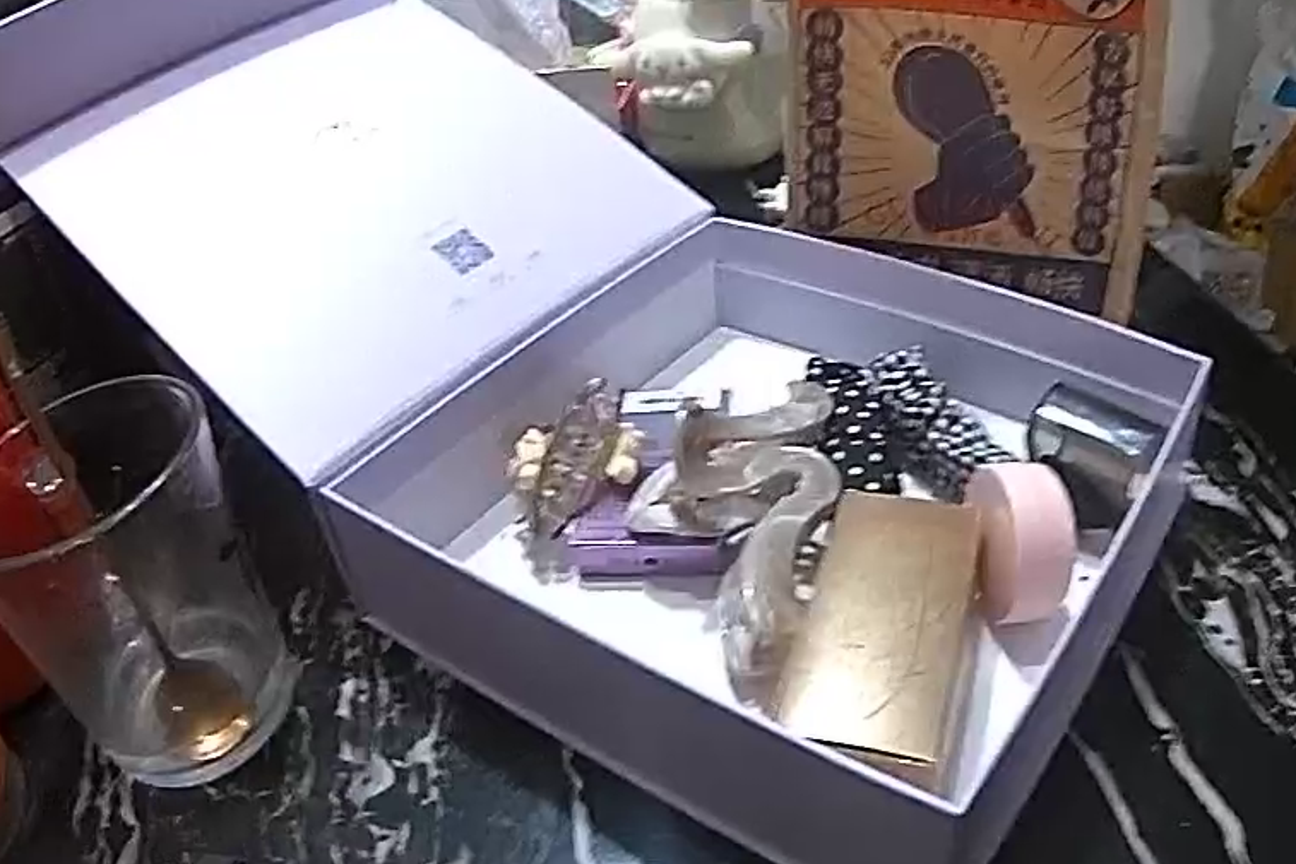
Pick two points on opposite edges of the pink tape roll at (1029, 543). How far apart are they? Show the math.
Actual size ≈ 5.1 cm
Edges: (1012, 458), (1038, 626)
Size in the image = √((1038 − 1012)² + (626 − 458)²) = 170 px
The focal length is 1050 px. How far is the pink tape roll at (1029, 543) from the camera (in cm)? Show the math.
Depth = focal length × actual size / size in the image = 1050 × 5.1 / 170 = 31.5 cm
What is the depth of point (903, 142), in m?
0.394
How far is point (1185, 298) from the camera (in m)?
0.478
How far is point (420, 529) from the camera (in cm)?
36.6
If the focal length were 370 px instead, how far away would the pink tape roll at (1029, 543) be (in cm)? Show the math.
Depth = focal length × actual size / size in the image = 370 × 5.1 / 170 = 11.1 cm
